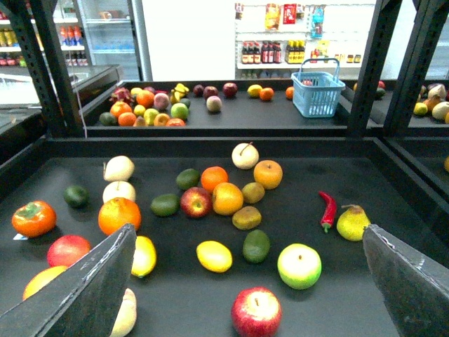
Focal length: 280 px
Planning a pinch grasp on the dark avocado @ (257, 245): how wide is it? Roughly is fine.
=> about 6 centimetres
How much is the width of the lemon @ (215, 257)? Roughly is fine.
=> about 8 centimetres
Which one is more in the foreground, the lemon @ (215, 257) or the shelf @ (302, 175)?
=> the lemon
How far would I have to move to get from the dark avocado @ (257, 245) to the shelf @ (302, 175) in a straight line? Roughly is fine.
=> about 38 centimetres
